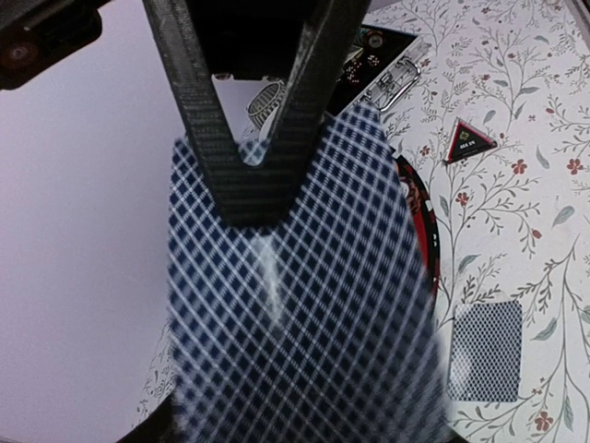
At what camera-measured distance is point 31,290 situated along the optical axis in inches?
16.26

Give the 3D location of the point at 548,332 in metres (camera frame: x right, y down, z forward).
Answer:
(0.214, 0.096, 0.190)

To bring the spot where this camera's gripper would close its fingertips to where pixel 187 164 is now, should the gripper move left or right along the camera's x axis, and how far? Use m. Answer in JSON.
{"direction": "left", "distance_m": 0.031}

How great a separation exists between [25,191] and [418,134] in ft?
2.078

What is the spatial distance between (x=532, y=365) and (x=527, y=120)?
25.9cm

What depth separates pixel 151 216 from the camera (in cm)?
58.1

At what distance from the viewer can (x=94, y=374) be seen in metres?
0.480

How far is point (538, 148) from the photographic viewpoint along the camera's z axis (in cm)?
25.8

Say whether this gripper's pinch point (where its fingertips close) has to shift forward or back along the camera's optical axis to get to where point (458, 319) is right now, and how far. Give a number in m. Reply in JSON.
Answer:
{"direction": "forward", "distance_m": 0.155}

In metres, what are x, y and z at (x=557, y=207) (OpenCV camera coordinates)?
(0.251, -0.010, 0.225)

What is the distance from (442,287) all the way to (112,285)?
1.798 feet

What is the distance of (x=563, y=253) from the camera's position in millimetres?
206

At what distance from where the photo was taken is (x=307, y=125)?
81 mm

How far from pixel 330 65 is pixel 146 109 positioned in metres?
0.600

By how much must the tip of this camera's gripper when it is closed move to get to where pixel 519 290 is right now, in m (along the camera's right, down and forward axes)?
(0.202, 0.013, 0.131)

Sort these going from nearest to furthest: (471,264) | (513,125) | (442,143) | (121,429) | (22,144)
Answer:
(471,264) → (513,125) → (442,143) → (22,144) → (121,429)

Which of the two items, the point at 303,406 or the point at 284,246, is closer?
the point at 303,406

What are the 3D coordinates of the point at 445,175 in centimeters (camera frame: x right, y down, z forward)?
(17.5, -4.8, 32.8)

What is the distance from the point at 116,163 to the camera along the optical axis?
1.733 feet

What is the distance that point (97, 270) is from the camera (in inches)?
19.78

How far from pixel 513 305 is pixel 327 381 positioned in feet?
0.811

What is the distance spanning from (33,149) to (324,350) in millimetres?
601

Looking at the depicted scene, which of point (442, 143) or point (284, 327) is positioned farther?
point (442, 143)

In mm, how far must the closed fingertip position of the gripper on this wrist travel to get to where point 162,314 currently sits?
586

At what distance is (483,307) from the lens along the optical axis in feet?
0.787

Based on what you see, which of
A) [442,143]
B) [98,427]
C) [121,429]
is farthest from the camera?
[121,429]

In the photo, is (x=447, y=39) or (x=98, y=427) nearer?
(x=447, y=39)
